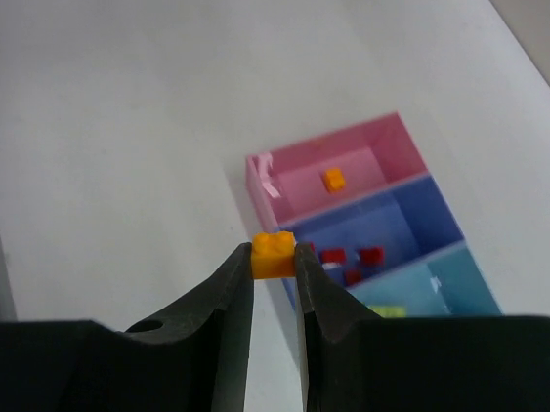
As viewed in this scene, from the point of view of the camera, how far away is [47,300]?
37.1 cm

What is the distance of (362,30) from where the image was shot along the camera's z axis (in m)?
0.517

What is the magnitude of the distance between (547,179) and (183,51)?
0.482 m

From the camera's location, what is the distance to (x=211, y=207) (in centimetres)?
41.5

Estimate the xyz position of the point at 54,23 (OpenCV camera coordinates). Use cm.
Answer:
(-26.8, -22.1, 47.2)

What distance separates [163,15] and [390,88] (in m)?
0.305

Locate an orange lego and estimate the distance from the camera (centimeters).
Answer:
(334, 179), 41.8 centimeters

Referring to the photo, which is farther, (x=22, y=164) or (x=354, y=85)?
(x=354, y=85)

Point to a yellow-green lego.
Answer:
(389, 310)

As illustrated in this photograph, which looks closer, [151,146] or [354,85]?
[151,146]

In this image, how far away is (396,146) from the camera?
40.9 cm

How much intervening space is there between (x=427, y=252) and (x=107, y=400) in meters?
0.418

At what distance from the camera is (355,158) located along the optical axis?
447 millimetres

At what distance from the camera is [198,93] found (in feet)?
1.508

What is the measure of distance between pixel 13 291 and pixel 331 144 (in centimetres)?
34.2

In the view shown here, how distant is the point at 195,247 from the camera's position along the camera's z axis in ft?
1.313

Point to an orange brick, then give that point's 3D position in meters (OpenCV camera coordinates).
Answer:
[273,252], at (-0.001, 0.016, 0.138)

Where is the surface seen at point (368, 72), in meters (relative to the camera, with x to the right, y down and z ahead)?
(0.122, -0.173, 0.494)

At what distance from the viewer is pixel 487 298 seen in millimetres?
343

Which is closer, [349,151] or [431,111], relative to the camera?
[349,151]
